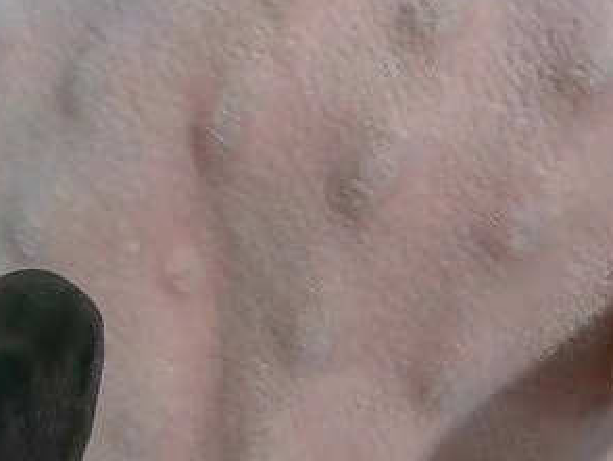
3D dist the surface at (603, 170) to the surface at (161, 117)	5.2 cm
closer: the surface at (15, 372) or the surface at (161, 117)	The surface at (15, 372)
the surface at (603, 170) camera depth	9.6 cm
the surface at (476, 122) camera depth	9.6 cm
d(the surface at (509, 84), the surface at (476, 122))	0.5 cm
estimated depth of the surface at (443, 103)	9.6 cm
